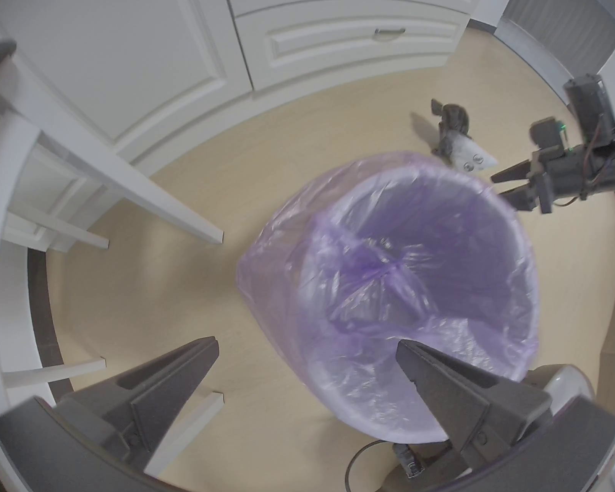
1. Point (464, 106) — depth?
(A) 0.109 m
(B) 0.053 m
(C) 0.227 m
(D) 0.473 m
D
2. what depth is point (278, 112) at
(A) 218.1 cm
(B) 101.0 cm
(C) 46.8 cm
C
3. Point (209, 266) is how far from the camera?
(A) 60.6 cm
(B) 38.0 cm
B
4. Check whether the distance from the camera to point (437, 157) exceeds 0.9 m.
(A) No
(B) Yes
A
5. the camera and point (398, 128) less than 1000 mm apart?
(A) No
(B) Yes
B
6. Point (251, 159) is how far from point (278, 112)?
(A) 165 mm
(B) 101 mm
A
